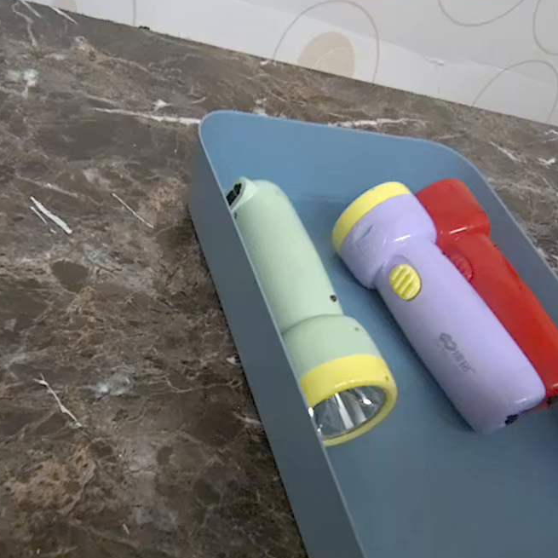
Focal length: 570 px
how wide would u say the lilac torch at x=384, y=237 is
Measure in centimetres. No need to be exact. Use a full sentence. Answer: The breadth of the lilac torch at x=384, y=237 is about 4 cm.
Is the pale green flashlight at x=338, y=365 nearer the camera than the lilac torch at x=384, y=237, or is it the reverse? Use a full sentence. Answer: Between the pale green flashlight at x=338, y=365 and the lilac torch at x=384, y=237, the one more in the foreground is the pale green flashlight.
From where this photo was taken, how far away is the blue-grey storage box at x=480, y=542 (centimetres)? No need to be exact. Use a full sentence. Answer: The blue-grey storage box at x=480, y=542 lies at roughly 24 cm from the camera.
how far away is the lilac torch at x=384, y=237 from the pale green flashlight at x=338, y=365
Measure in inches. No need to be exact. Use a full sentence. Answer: The distance from the pale green flashlight at x=338, y=365 to the lilac torch at x=384, y=237 is 4 in.
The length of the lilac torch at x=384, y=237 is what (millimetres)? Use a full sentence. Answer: At full length, the lilac torch at x=384, y=237 measures close to 123 mm.
